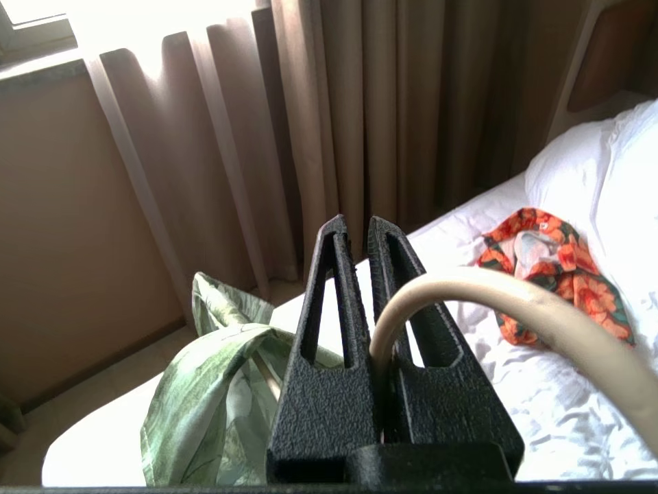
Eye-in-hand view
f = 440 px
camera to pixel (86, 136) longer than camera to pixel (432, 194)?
No
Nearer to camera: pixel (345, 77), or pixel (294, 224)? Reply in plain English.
Comparing pixel (345, 77) with pixel (294, 224), the nearer to the camera is pixel (345, 77).
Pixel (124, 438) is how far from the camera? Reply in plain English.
The depth of pixel (124, 438) is 0.84 meters.
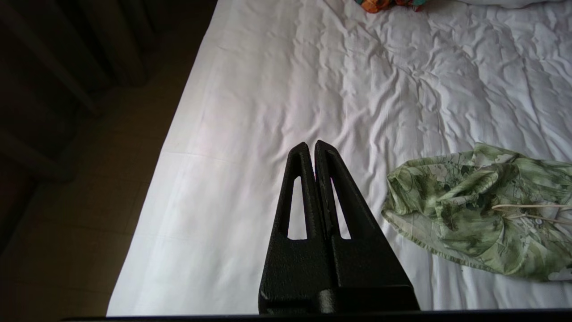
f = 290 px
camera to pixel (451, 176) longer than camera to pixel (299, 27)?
No
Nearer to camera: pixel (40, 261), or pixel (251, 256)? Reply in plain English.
Comparing pixel (40, 261) with pixel (251, 256), the nearer to the camera is pixel (251, 256).
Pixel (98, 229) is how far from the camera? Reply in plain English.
The depth of pixel (98, 229) is 1.07 meters.
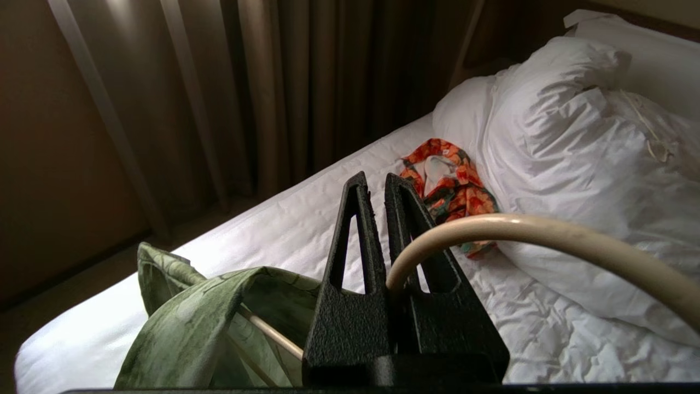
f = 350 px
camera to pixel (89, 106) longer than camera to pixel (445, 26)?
No
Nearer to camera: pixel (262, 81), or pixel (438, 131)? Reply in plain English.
Comparing pixel (262, 81) with pixel (438, 131), the nearer to the camera is pixel (438, 131).
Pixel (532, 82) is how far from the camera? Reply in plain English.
The depth of pixel (532, 82) is 0.97 meters.
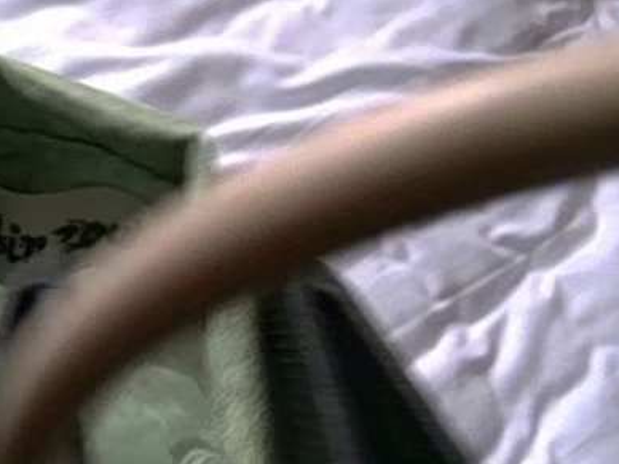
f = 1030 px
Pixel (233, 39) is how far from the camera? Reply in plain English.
The depth of pixel (233, 39) is 0.67 meters.
